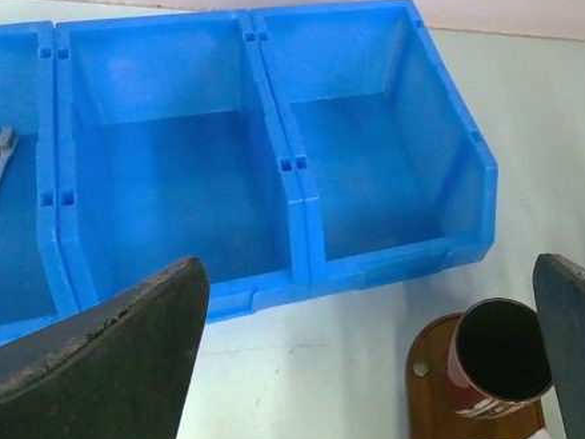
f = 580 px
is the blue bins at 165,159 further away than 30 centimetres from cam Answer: yes
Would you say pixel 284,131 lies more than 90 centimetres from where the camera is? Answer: no
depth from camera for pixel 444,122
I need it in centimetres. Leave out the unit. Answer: 47.5
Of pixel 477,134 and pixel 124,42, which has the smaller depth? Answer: pixel 477,134
